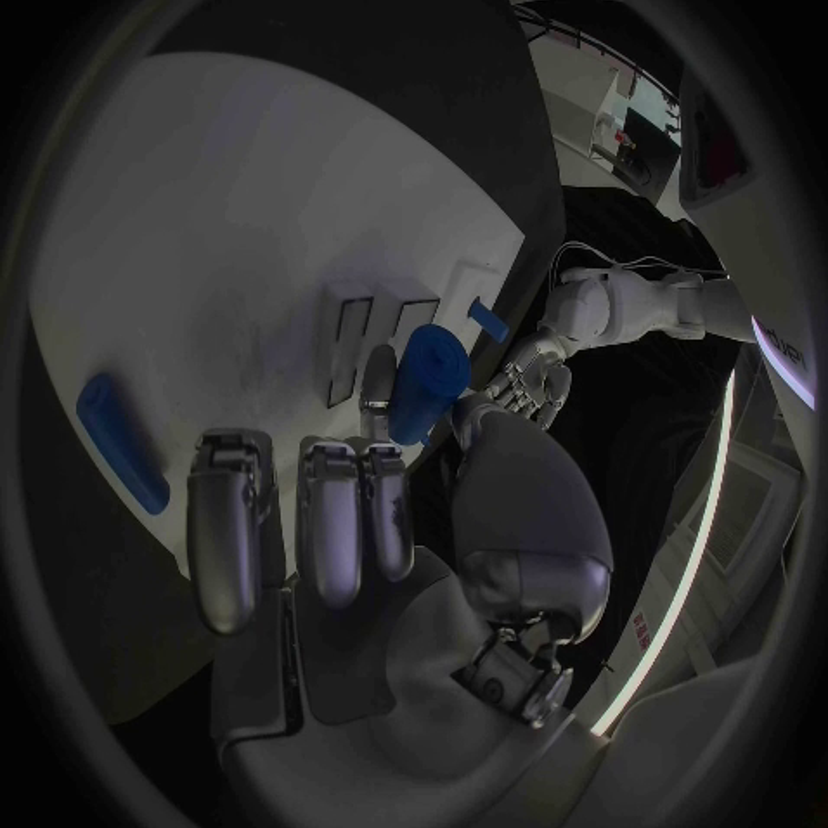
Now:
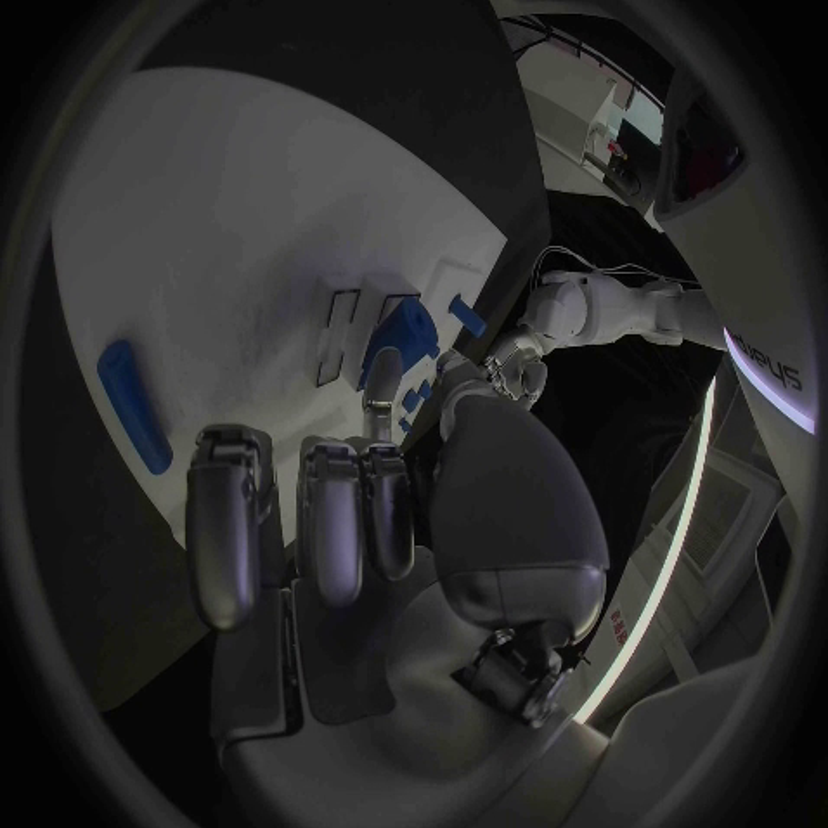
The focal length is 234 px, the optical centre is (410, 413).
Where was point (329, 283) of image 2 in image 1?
[337, 292]
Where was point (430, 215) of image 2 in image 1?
[447, 212]
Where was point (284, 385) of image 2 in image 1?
[292, 407]
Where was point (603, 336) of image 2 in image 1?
[627, 334]
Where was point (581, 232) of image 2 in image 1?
[593, 227]
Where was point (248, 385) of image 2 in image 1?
[251, 410]
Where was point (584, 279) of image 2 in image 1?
[605, 275]
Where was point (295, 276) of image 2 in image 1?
[297, 286]
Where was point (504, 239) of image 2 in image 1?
[522, 237]
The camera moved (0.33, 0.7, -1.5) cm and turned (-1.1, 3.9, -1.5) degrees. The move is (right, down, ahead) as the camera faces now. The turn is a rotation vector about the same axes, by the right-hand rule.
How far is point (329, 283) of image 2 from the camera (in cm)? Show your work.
In image 1: (337, 292)
Lens distortion: too large to triangulate
Depth by eye ≈ 10.8 cm
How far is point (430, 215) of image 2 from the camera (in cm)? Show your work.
In image 1: (447, 212)
Lens distortion: too large to triangulate
Depth by eye ≈ 13.8 cm
